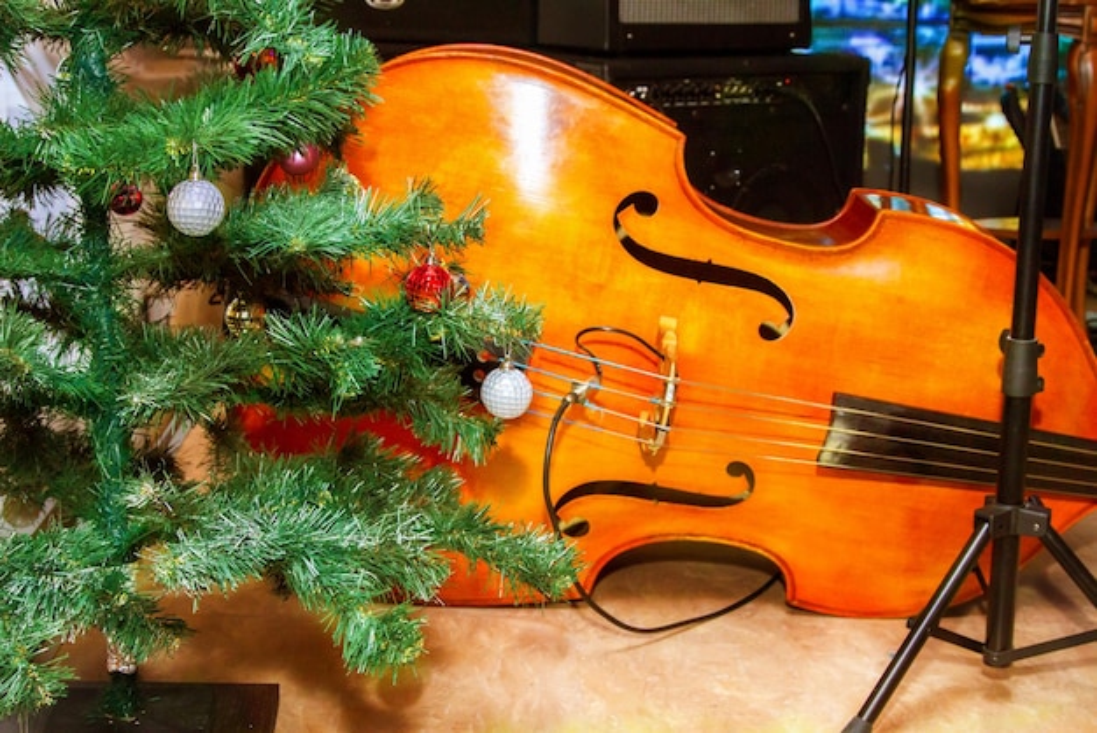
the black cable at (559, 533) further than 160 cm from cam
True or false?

True.

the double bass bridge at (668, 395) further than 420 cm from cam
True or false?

False.

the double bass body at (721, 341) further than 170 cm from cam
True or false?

True.

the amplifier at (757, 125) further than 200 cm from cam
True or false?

True.

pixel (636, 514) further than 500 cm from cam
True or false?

False.

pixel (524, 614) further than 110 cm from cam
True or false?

True.

